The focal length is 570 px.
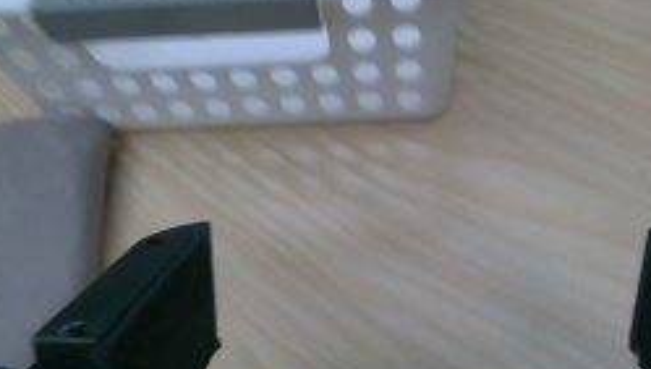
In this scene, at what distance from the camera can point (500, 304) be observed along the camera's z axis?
6.85 inches

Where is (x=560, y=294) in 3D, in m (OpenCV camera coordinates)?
(0.074, 0.035, 0.173)

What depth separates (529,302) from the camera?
6.80 inches

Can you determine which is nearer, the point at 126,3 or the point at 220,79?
the point at 126,3

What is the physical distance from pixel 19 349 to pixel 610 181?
197mm

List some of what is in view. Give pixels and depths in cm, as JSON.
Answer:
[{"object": "basket", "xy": [207, 6], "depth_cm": 15.8}]

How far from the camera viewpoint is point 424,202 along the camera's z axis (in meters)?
0.20

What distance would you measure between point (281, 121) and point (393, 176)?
48mm

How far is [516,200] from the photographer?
193 mm

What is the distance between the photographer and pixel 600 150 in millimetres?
200

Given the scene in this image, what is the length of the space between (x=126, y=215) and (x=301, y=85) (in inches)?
3.15

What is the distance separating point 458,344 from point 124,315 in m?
0.12

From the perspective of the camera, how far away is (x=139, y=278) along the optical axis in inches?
3.06

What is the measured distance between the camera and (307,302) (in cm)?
18.4

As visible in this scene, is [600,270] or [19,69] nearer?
[600,270]

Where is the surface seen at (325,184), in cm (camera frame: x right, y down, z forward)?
(0.0, 0.0, 20.7)

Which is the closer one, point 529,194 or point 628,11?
point 529,194

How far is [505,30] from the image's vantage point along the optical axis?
23.8 cm
